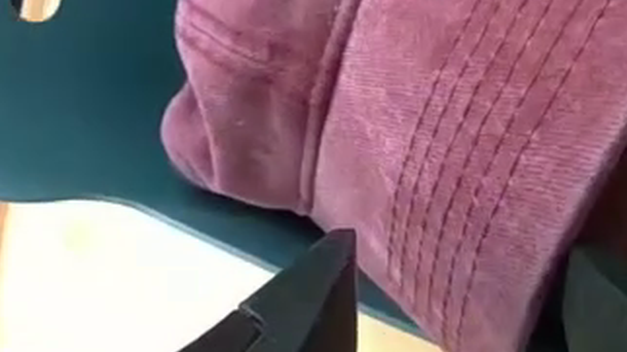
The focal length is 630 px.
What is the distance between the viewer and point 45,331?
0.410m

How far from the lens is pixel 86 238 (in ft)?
1.279

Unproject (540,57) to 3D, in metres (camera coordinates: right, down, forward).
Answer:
(0.043, -0.023, 0.114)

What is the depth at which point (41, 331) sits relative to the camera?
411 mm

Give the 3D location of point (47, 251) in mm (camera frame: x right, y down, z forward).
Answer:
(-156, 45, 409)

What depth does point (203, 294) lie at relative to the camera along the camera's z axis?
1.118 feet

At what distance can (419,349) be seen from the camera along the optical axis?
0.273m

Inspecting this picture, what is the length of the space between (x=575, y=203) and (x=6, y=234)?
0.400m

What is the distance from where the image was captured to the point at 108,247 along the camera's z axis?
380 mm

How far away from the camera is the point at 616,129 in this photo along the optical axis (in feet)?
0.343

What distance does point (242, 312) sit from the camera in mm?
78

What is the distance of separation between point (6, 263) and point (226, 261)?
17.6cm

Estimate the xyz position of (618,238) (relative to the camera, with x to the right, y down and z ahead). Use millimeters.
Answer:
(65, 13, 127)

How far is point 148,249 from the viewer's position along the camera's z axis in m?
0.362
